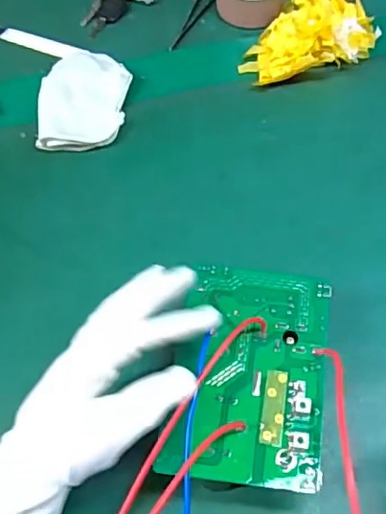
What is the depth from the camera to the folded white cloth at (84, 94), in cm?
57.1
